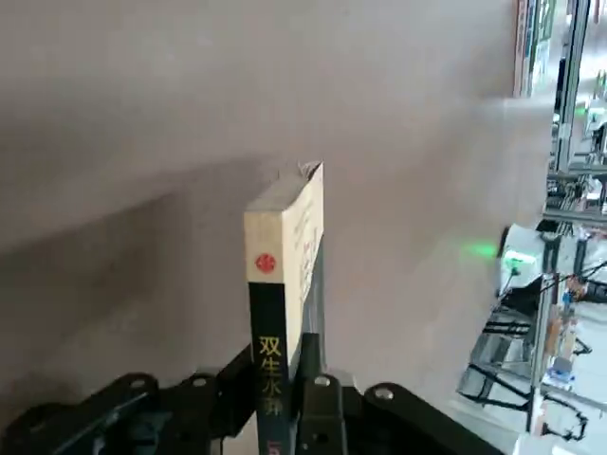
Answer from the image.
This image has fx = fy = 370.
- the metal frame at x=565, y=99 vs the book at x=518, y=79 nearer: the book
